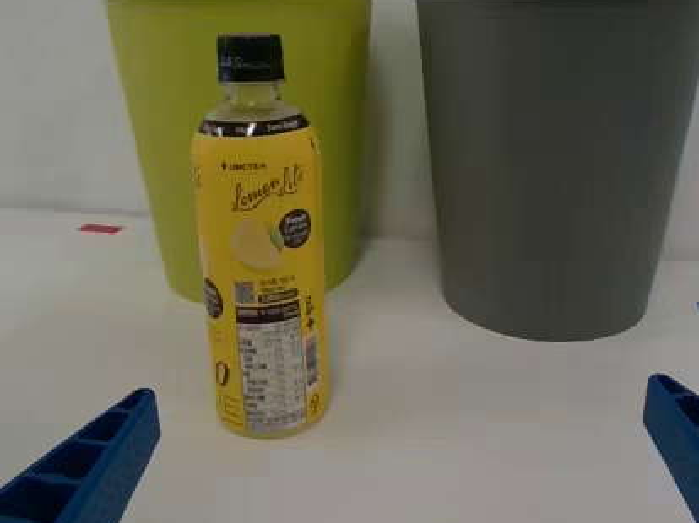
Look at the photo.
(1) To group a napkin with the gray bin at <556, 161>, which side of the photo, right or left, should it be placed on?
Solution: right
(2) If you stood in front of the camera facing into its lens, which hand would be on the side of the black ribbed cap at <235, 59>: left or right?
Solution: right
(3) In standard image coordinates, where y grows downward, which of the black ribbed cap at <235, 59> or the yellow-labelled plastic bottle at <257, 176> has the smaller y value?
Solution: the black ribbed cap
